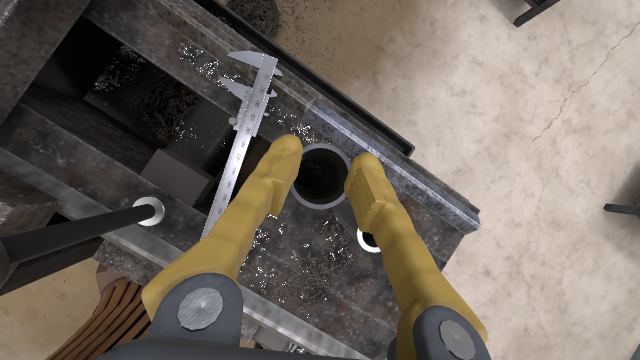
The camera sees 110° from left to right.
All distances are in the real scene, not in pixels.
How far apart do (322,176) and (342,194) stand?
150mm

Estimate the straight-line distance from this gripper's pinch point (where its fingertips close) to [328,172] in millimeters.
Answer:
131

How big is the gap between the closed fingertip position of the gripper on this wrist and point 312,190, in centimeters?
15.0

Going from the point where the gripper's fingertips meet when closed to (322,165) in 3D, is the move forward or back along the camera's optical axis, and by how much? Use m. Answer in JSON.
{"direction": "forward", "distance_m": 0.162}

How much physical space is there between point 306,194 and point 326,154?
48 millimetres

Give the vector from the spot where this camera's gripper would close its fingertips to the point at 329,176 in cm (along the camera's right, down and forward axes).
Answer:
(0.8, 0.4, 12.3)

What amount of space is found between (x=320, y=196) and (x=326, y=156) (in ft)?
0.127

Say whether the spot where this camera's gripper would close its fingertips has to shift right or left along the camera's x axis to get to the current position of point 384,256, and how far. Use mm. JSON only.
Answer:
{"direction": "right", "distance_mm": 25}

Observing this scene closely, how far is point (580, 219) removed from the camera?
4.741 feet

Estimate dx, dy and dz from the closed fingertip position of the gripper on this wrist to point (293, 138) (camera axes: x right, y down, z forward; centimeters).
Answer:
(-1.7, -1.3, -1.6)

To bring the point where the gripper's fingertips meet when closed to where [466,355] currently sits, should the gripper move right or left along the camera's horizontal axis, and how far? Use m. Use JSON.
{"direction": "right", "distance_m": 0.034}

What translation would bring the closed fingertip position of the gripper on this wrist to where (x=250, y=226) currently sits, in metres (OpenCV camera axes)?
(-0.027, 0.024, -0.058)

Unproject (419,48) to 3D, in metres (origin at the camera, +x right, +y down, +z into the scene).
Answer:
(0.560, -0.741, 1.271)

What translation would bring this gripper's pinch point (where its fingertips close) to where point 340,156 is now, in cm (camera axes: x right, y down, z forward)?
(1.3, -0.9, 3.4)

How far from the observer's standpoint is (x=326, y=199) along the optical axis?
0.188 metres

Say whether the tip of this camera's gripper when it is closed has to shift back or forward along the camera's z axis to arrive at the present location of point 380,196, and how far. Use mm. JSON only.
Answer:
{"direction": "back", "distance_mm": 31}

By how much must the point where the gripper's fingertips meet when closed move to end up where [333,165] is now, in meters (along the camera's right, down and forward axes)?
(0.010, -0.006, 0.086)

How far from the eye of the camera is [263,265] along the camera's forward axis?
350mm

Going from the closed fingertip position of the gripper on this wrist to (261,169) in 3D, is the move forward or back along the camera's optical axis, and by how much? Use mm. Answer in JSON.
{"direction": "back", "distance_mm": 33}

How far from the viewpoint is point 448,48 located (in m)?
1.292
